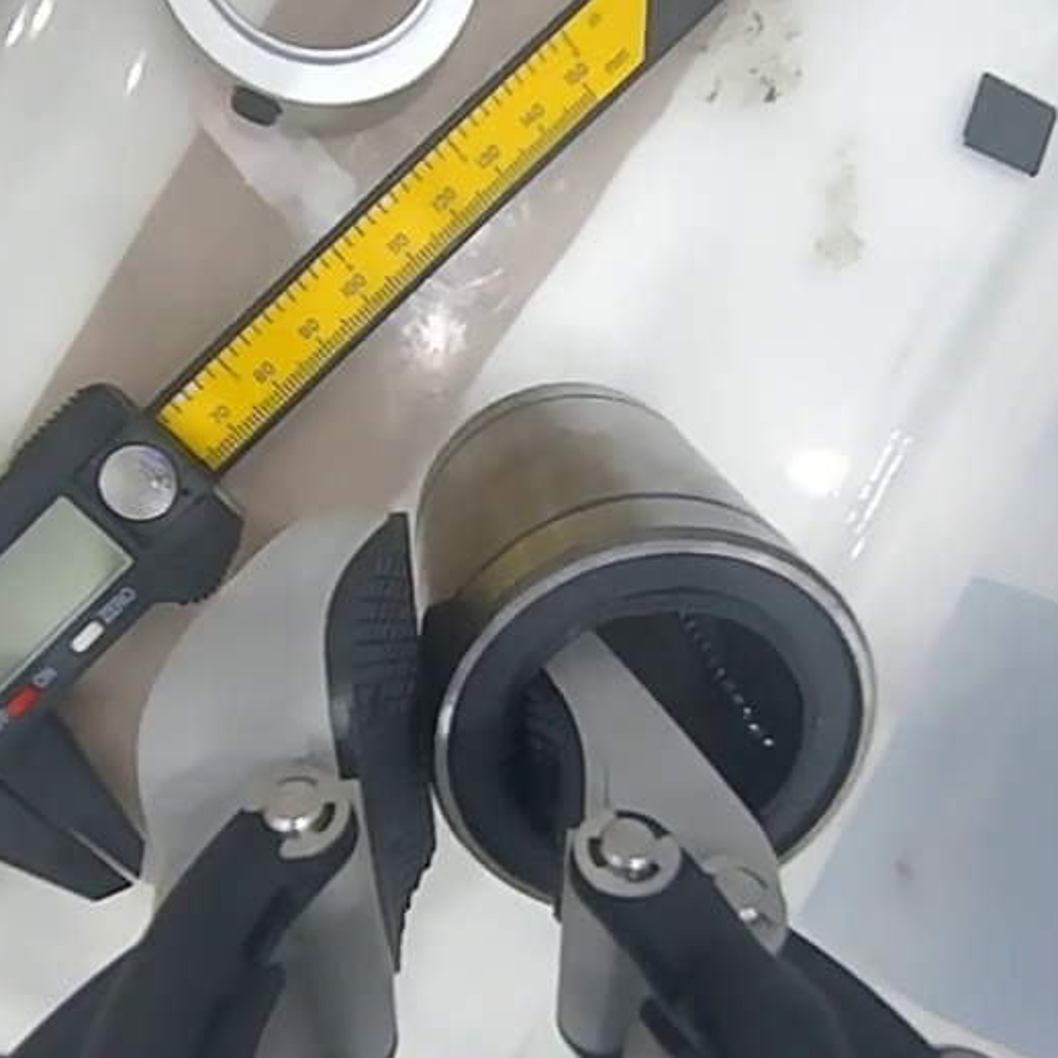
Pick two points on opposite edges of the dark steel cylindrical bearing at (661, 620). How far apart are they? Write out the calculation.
True span ~ 5.1 cm
Endpoints: (428, 664), (834, 589)
Apparent span = sqrt((834 - 428)**2 + (664 - 589)**2) = 413 px
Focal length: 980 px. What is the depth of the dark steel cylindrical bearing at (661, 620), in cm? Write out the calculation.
Depth = focal length * true span / apparent span = 980 * 5.1 / 413 = 12.1 cm
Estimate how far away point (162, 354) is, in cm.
16.1
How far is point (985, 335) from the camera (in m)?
0.19
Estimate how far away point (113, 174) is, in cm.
15.4
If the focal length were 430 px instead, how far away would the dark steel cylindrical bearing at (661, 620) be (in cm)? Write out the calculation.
Depth = focal length * true span / apparent span = 430 * 5.1 / 413 = 5.3 cm
